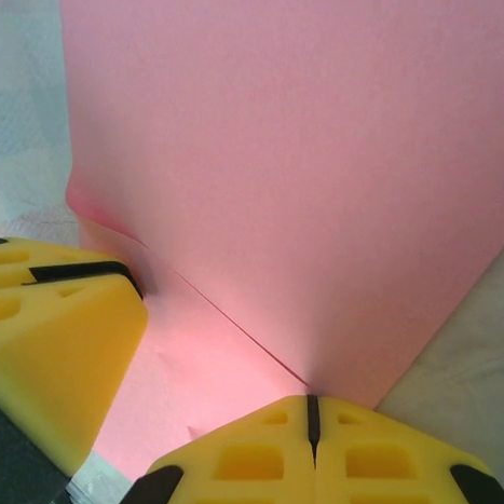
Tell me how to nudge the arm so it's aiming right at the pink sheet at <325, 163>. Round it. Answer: 0 cm to the right and 6 cm up
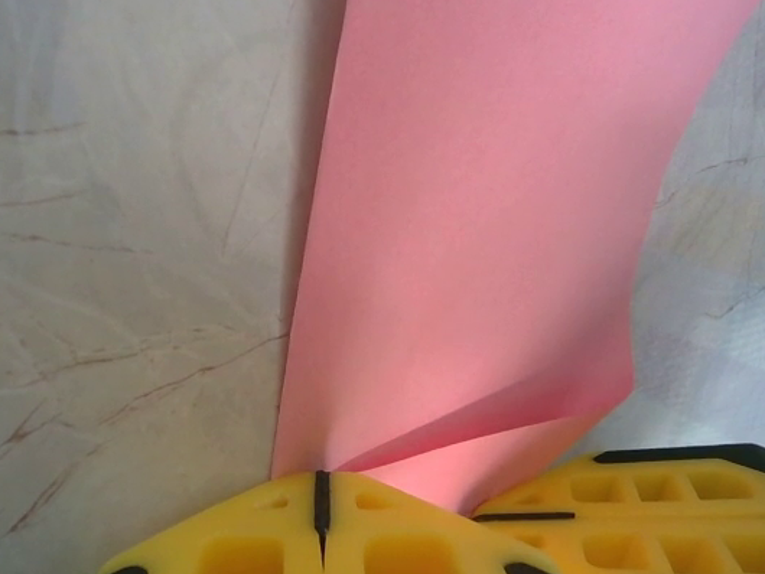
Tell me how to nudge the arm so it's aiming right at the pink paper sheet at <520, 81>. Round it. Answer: 3 cm to the right and 6 cm up
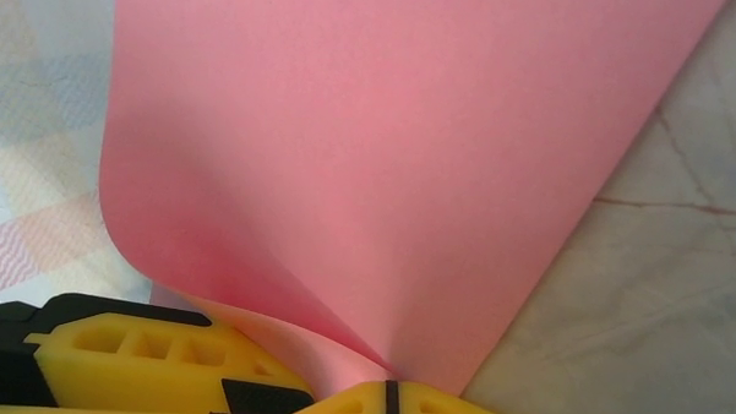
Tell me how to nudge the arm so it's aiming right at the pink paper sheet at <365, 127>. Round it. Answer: 0 cm to the left and 5 cm up
